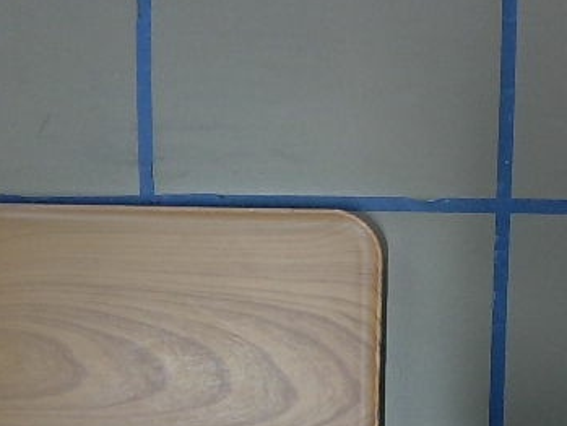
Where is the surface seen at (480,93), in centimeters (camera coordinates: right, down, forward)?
(13.1, -8.0, 50.0)

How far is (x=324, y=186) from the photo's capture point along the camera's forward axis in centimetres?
51.7

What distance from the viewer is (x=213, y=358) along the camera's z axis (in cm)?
52.9

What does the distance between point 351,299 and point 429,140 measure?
12.1 cm

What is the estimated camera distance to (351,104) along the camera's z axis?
0.513 meters

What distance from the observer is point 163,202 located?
0.533 metres

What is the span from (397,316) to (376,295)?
0.068ft

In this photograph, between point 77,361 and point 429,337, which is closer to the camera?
point 429,337

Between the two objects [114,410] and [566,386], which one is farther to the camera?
[114,410]

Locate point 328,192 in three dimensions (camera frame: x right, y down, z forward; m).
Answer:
(0.031, -0.014, 0.516)

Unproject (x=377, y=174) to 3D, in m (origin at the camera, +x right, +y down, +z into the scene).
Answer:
(0.064, -0.026, 0.511)

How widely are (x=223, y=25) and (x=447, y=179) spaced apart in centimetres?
18.3

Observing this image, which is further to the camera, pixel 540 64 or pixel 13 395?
pixel 13 395

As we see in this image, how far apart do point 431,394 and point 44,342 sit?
274 mm

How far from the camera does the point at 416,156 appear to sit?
1.665 feet

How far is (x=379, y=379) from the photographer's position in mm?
512

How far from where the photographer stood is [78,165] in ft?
1.773

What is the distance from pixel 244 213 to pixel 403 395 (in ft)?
0.550

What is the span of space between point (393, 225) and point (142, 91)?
194 millimetres

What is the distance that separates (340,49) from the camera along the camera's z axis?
1.684 ft

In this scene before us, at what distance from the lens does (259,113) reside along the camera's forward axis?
0.522m
